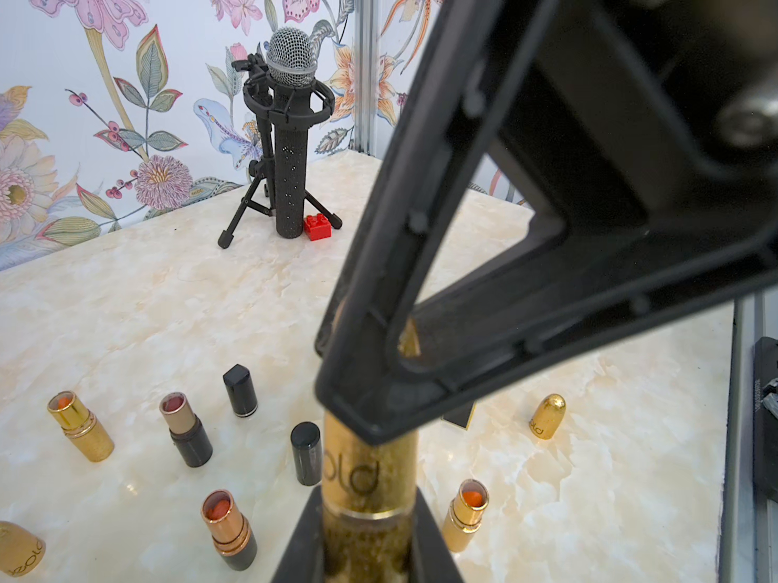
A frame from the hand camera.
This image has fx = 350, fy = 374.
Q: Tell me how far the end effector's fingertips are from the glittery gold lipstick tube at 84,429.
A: About 0.252 meters.
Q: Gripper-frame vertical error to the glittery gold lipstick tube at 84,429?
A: Down 0.096 meters.
